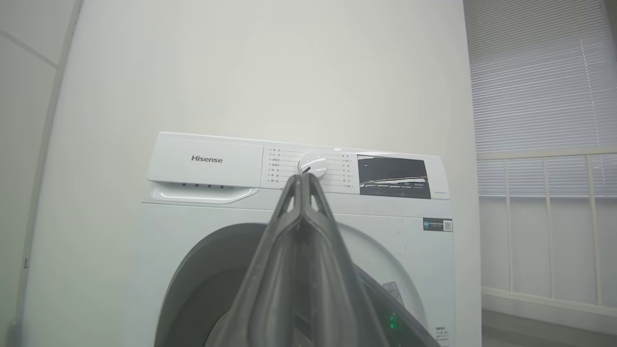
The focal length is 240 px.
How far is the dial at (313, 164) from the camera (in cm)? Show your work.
Physical span ~ 6.2 cm
Edges: (298, 160), (327, 168)
Span in the image = sqrt((327 - 298)**2 + (168 - 160)**2) = 30 px
Distance = focal length * physical span / span in the image = 240 * 6.2 / 30 = 49.6 cm
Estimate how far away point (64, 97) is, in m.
0.893
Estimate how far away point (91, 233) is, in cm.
86.2
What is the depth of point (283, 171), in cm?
46.2
